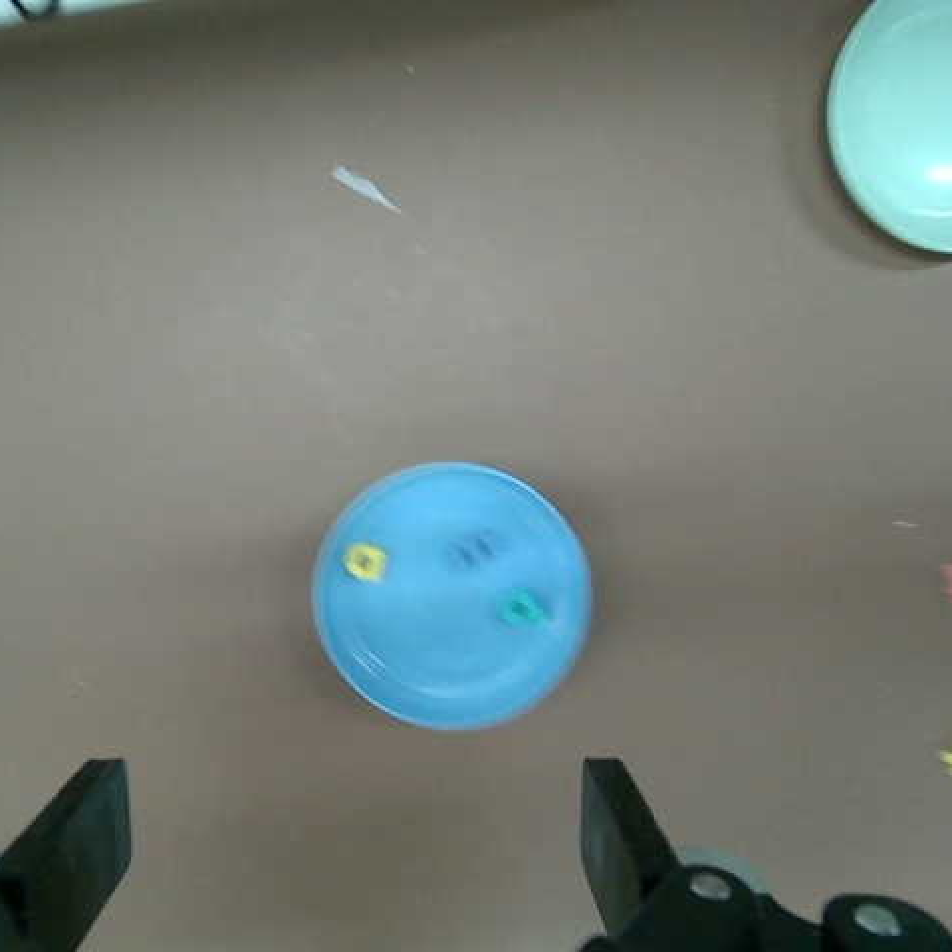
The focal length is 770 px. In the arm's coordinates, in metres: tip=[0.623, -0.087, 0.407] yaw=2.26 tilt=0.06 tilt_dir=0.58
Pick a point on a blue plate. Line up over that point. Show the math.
Blue plate: at (429, 667)
Spot straight below the gripper: (396, 490)
Gap right in the picture ≈ 0.021 m
Gap up in the picture ≈ -0.137 m
Picture right, in the arm's axes = (cos(yaw), sin(yaw)) = (cos(2.26), sin(2.26)) = (-0.636, 0.772)
Picture up, in the arm's axes = (-sin(yaw), cos(yaw)) = (-0.772, -0.636)
Move = gap right × picture right + gap up × picture up = 0.021 × (-0.636, 0.772) + (-0.137) × (-0.772, -0.636) = (0.092, 0.103) m
Target = tip + move = (0.623, -0.087) + (0.092, 0.103) = (0.715, 0.016) m
Distance to move = √(0.092² + 0.103²) = 0.138 m
Lined up to begin with (within 0.02 m)? 0.138 ≥ 0.02, so no
